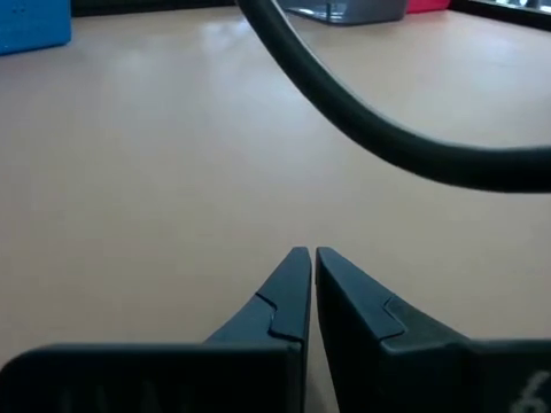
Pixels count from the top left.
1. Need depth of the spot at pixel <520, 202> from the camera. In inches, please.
approx. 6.5 in
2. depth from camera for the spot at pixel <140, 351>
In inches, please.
approx. 1.4 in
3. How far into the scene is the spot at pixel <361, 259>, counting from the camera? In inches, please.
approx. 5.4 in
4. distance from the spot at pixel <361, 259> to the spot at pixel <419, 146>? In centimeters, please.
approx. 8.2 cm
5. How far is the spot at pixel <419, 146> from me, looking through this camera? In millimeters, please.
approx. 61 mm
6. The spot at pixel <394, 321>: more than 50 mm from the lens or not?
yes
